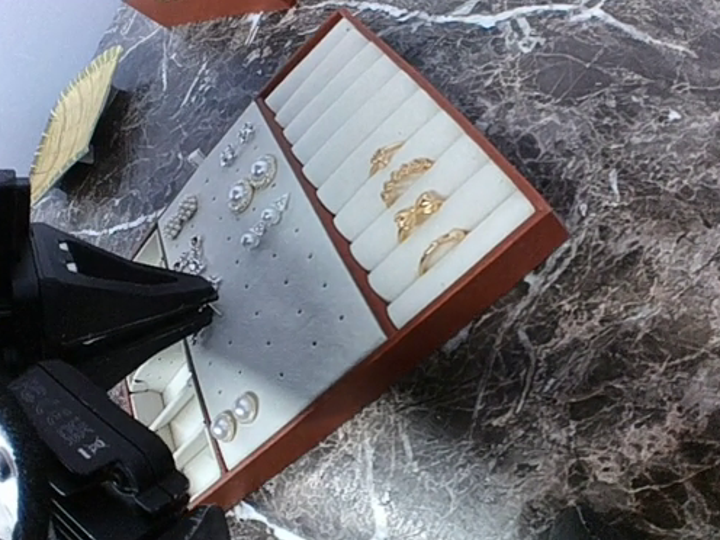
In the picture, do the jaws of the gripper sit to the left or to the right of the box near (336, 304)?
right
Say right or left: where are the gripper jaws relative to the jewelry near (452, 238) in the photo?
left
Does a forward translation of 4.5 cm leave the gripper's fingertips short of the point level with the box near (336, 304)? Yes or no?
yes
